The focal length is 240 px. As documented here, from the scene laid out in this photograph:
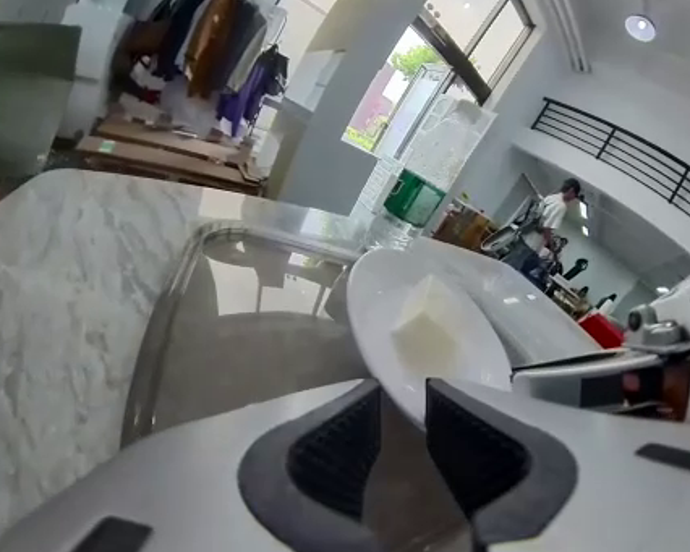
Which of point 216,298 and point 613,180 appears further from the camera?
point 613,180

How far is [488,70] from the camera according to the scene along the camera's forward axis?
2.848 metres

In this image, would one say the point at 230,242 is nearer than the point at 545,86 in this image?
Yes

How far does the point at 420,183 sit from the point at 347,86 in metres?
1.400

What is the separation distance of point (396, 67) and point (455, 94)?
109.1 cm

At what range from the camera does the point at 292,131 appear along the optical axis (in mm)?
1528

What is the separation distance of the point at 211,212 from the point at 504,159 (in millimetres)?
5390

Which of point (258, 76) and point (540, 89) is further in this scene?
point (540, 89)

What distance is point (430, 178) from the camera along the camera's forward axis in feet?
0.839

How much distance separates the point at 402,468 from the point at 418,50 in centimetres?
448.1

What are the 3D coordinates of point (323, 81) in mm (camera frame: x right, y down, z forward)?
(-188, -1172, 1256)

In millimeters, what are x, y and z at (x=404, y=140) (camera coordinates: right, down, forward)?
(820, -2052, 3260)

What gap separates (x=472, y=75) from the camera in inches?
108.20

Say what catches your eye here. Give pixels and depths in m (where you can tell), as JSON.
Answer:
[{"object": "tray", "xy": [232, 343], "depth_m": 0.142}, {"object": "plate", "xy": [384, 290]}, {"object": "food", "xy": [425, 319]}]

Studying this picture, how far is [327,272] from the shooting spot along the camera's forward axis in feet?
0.800

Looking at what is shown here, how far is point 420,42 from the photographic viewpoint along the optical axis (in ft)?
8.507

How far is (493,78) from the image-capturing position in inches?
114.09

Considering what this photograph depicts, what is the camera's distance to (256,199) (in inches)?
11.98
